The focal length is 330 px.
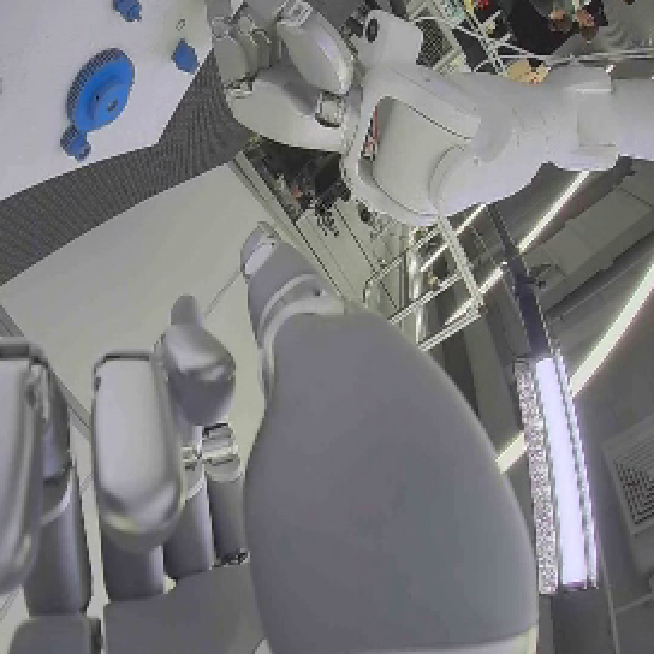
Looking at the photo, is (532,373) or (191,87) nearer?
(191,87)

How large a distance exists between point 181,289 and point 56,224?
987 millimetres

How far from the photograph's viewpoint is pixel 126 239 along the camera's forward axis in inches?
41.55

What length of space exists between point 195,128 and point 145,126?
0.15 meters

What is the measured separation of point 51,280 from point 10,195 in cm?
89.3

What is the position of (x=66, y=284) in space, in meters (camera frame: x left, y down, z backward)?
(0.863, -0.138, -0.861)

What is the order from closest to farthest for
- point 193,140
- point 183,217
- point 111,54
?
point 111,54 → point 193,140 → point 183,217

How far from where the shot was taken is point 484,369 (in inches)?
111.59

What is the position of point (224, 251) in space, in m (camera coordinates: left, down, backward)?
(0.459, -0.284, -1.426)

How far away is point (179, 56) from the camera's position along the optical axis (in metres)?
0.26

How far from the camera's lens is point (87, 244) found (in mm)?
928

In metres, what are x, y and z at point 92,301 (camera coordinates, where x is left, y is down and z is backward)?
(0.806, -0.090, -0.939)

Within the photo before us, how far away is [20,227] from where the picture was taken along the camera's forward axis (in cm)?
22.4

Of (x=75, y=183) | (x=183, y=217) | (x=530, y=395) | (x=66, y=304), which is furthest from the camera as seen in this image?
(x=183, y=217)

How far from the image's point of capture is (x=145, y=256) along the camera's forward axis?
44.02 inches

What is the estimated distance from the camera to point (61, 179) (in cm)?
24.4

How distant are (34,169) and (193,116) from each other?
0.26 m

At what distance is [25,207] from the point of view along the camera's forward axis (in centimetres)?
21.4

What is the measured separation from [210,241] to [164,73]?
3.770ft

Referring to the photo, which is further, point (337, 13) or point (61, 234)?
point (337, 13)

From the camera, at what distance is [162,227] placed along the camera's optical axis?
1179 mm

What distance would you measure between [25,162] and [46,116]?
0.04 meters
